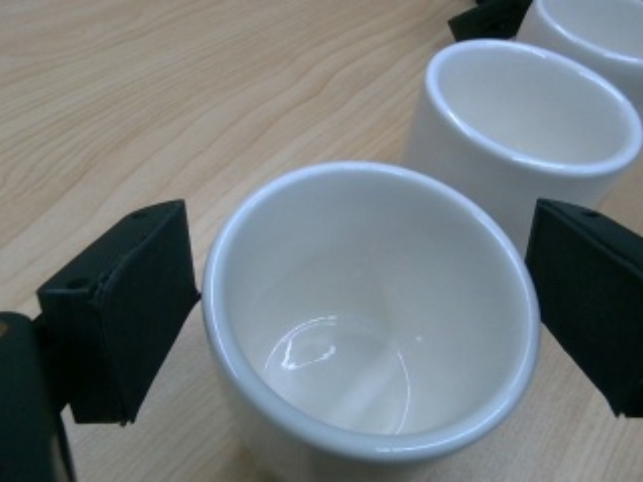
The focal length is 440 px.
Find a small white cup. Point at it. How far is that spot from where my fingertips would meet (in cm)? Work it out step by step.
Where the fingertips would meet: pixel (353, 222), depth ≈ 10.8 cm
Small white cup: pixel (527, 131), depth ≈ 15.2 cm
Ahead = object depth - fingertip depth = 15.2 - 10.8 = 4.4 cm
Right of the fingertips ≈ 6.3 cm
Down from the fingertips ≈ -3.4 cm
Total distance = √(ahead² + right² + down²) = √(4.4² + 6.3² + (-3.4)²) = 8.4 cm
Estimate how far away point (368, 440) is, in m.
0.065
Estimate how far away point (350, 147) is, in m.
0.211
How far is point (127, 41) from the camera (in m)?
0.244
